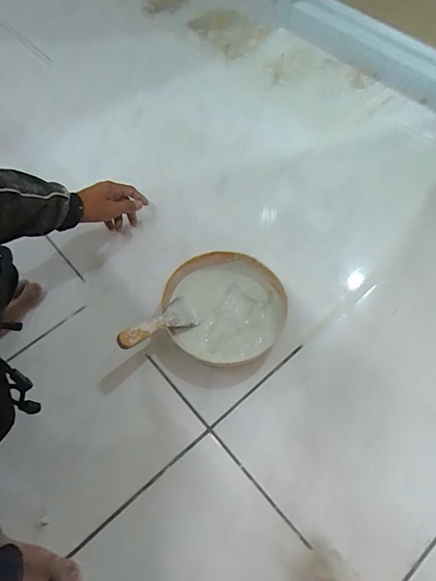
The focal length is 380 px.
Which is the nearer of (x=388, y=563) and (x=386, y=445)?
(x=388, y=563)

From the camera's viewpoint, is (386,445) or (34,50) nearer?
(386,445)

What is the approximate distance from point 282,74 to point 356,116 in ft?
0.777

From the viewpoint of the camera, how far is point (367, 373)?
0.593 m

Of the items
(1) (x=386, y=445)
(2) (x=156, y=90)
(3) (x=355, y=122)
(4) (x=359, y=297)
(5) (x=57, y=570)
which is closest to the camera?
(5) (x=57, y=570)

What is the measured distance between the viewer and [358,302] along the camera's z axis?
684mm

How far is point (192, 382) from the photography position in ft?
1.930

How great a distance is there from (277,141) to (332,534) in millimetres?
806

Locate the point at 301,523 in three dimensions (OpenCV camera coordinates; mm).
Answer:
(111, 313, 487)

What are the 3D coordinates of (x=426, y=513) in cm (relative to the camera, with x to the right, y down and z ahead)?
(28.0, 30.0, 49.0)

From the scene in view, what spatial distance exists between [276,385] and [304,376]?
4.7 cm

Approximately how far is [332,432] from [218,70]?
91.7 centimetres

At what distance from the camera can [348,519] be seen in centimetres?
49.0

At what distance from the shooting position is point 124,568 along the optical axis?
0.474 metres

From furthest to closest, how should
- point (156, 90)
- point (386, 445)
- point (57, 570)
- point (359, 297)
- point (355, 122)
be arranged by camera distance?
point (156, 90) → point (355, 122) → point (359, 297) → point (386, 445) → point (57, 570)

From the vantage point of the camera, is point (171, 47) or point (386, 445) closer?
point (386, 445)

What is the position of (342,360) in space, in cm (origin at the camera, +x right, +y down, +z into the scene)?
(20.2, 11.4, 60.7)

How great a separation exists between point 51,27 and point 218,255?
2.886 ft

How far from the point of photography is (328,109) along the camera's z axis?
93.0 cm

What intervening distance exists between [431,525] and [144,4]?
135.8 cm

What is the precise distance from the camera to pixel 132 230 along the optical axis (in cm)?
73.8

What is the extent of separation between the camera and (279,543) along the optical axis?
0.476 m

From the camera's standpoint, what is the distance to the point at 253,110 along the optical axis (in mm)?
975
